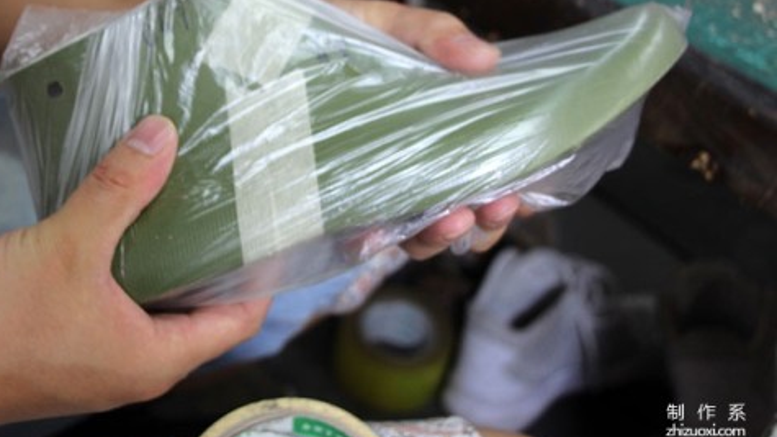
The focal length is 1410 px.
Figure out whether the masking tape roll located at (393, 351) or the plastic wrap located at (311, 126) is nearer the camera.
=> Between the plastic wrap located at (311, 126) and the masking tape roll located at (393, 351), the one closer to the camera is the plastic wrap.
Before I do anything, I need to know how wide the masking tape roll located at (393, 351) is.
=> The masking tape roll located at (393, 351) is roughly 8.8 centimeters across.
